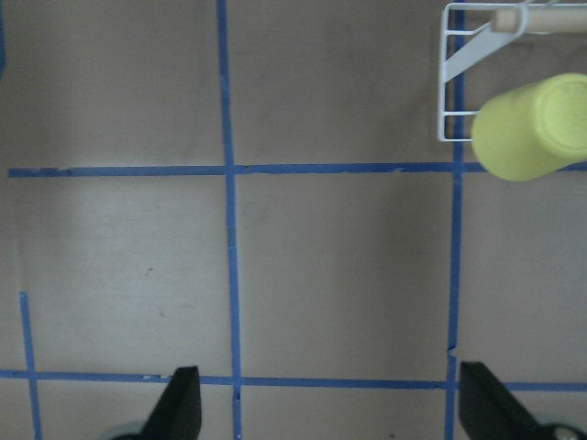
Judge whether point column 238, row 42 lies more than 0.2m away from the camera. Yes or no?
yes
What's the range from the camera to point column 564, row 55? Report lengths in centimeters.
Looks like 41.5cm.
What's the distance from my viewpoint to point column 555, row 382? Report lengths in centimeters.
Its depth is about 46.1cm.
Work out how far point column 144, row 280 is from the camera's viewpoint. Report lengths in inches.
Close to 18.9in.
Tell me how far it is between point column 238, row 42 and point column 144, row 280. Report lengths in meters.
Around 0.277m, point to point.
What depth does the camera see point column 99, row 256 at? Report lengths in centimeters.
About 48.0cm.
